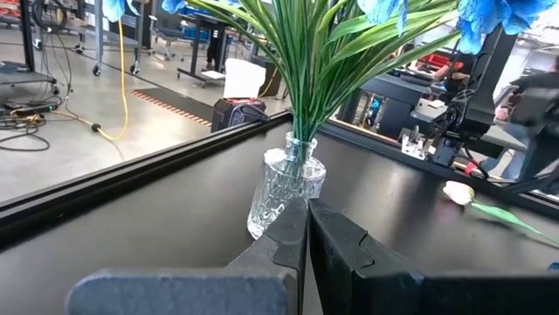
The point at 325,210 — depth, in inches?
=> around 3.6 in
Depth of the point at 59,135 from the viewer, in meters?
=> around 1.988 m
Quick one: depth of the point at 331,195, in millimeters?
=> around 409 mm
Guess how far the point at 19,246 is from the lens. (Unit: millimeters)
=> around 216 mm
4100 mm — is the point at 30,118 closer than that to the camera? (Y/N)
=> Y
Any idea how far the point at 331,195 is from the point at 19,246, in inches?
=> around 13.2 in
